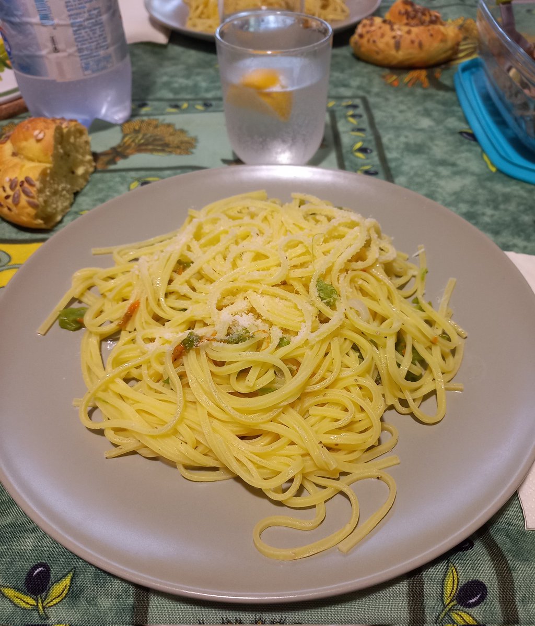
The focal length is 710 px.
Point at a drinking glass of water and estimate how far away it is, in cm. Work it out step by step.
Location: (275, 84)
Endpoints: (272, 10), (277, 162)
Size in the image = √((277 - 272)² + (162 - 10)²) = 152 px
Real size ≈ 9.3 cm
Distance = focal length × real size / size in the image = 710 × 9.3 / 152 = 43.4 cm
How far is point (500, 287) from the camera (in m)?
0.34
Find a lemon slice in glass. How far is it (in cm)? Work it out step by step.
Location: (262, 94)
Endpoints: (231, 84), (291, 103)
Size in the image = √((291 - 231)² + (103 - 84)²) = 63 px
Real size ≈ 3.8 cm
Distance = focal length × real size / size in the image = 710 × 3.8 / 63 = 42.8 cm
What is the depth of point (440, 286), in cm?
35.4
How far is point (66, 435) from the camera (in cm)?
30.1
